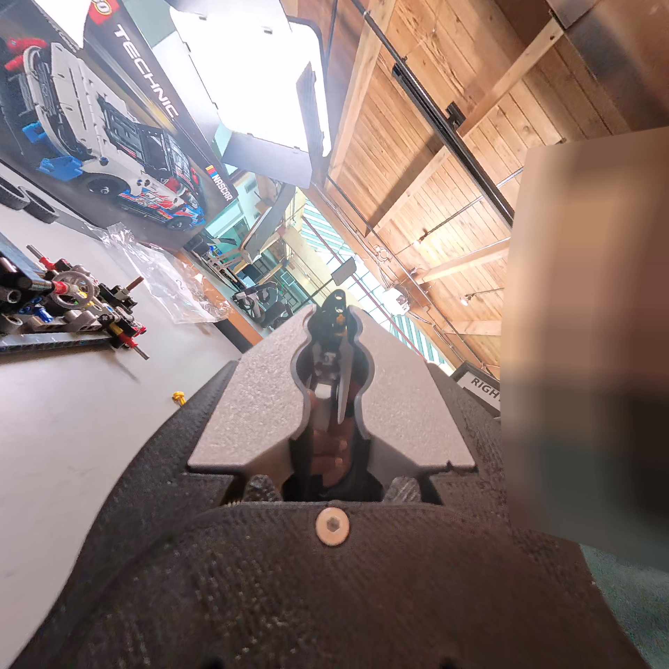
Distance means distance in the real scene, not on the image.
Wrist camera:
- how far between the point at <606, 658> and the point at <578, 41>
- 72.8 in
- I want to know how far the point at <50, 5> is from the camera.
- 11.9 in
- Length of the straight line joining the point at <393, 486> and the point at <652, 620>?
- 9.3 in
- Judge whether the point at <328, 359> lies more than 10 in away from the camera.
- No
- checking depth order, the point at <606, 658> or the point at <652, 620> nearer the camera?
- The point at <606, 658>
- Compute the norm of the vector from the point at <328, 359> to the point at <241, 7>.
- 22.0 in
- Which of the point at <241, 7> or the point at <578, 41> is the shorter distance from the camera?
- The point at <241, 7>
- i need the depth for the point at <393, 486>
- 2.4 in
